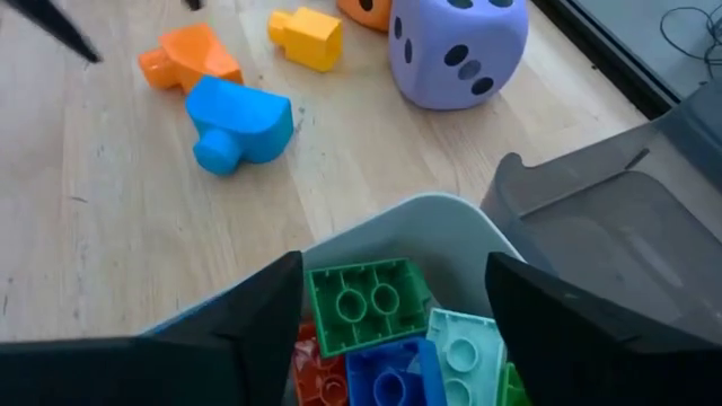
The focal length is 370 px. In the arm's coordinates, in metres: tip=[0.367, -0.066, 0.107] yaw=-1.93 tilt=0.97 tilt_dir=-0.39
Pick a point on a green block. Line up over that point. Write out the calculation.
Green block: pixel (363, 303)
Spot straight below the gripper: (383, 314)
Gap right in the picture ≈ -0.009 m
Gap up in the picture ≈ 0.003 m
Picture right, in the arm's axes = (cos(yaw), sin(yaw)) = (cos(-1.93), sin(-1.93)) = (-0.352, -0.936)
Picture up, in the arm's axes = (-sin(yaw), cos(yaw)) = (0.936, -0.352)
Move = gap right × picture right + gap up × picture up = -0.009 × (-0.352, -0.936) + 0.003 × (0.936, -0.352) = (0.006, 0.007) m
New position = tip + move = (0.367, -0.066) + (0.006, 0.007) = (0.373, -0.059) m
Length of the move = √(0.006² + 0.007²) = 0.009 m
Lined up already (within 0.02 m)? 0.009 < 0.02, so yes
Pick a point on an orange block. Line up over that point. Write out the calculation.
Orange block: pixel (183, 56)
Spot straight below the gripper: (383, 314)
Gap right in the picture ≈ -0.133 m
Gap up in the picture ≈ 0.182 m
Picture right, in the arm's axes = (cos(yaw), sin(yaw)) = (cos(-1.93), sin(-1.93)) = (-0.352, -0.936)
Picture up, in the arm's axes = (-sin(yaw), cos(yaw)) = (0.936, -0.352)
Move = gap right × picture right + gap up × picture up = -0.133 × (-0.352, -0.936) + 0.182 × (0.936, -0.352) = (0.217, 0.060) m
New position = tip + move = (0.367, -0.066) + (0.217, 0.060) = (0.584, -0.006) m
Length of the move = √(0.217² + 0.060²) = 0.225 m
Lined up already (within 0.02 m)? 0.225 ≥ 0.02, so no
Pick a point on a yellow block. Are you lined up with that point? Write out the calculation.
Yellow block: pixel (307, 35)
Spot straight below the gripper: (383, 314)
Gap right in the picture ≈ -0.050 m
Gap up in the picture ≈ 0.216 m
Picture right, in the arm's axes = (cos(yaw), sin(yaw)) = (cos(-1.93), sin(-1.93)) = (-0.352, -0.936)
Picture up, in the arm's axes = (-sin(yaw), cos(yaw)) = (0.936, -0.352)
Move = gap right × picture right + gap up × picture up = -0.050 × (-0.352, -0.936) + 0.216 × (0.936, -0.352) = (0.220, -0.029) m
New position = tip + move = (0.367, -0.066) + (0.220, -0.029) = (0.587, -0.095) m
Length of the move = √(0.220² + (-0.029)²) = 0.222 m
Lined up (within 0.02 m)? 0.222 ≥ 0.02, so no
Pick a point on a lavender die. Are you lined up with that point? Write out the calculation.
Lavender die: pixel (457, 49)
Spot straight below the gripper: (383, 314)
Gap right in the picture ≈ 0.052 m
Gap up in the picture ≈ 0.171 m
Picture right, in the arm's axes = (cos(yaw), sin(yaw)) = (cos(-1.93), sin(-1.93)) = (-0.352, -0.936)
Picture up, in the arm's axes = (-sin(yaw), cos(yaw)) = (0.936, -0.352)
Move = gap right × picture right + gap up × picture up = 0.052 × (-0.352, -0.936) + 0.171 × (0.936, -0.352) = (0.142, -0.109) m
New position = tip + move = (0.367, -0.066) + (0.142, -0.109) = (0.509, -0.175) m
Length of the move = √(0.142² + (-0.109)²) = 0.179 m
Lined up (within 0.02 m)? 0.179 ≥ 0.02, so no
